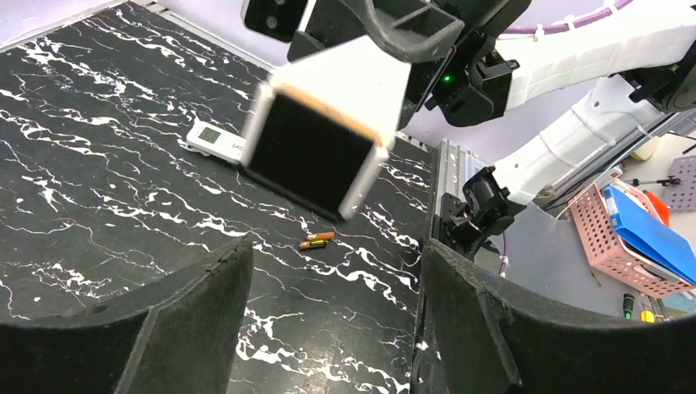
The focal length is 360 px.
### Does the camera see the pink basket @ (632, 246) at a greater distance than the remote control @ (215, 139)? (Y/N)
Y

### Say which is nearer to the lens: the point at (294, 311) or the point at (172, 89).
The point at (294, 311)

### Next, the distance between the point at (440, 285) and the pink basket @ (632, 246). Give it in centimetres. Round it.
About 82 centimetres

